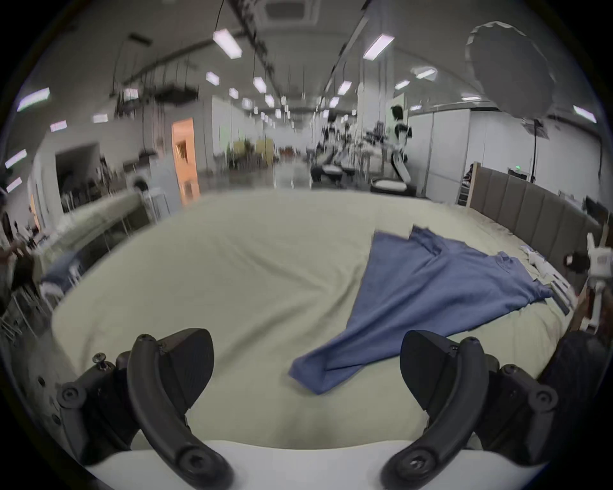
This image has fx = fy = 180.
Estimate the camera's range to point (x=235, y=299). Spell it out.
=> eleven inches
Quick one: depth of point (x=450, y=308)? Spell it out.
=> ten inches
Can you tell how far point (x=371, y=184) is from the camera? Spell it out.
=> one hundred six inches
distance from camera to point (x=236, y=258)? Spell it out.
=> sixteen inches
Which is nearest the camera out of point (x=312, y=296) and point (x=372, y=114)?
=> point (x=312, y=296)
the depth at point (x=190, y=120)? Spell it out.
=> one hundred ninety-nine inches
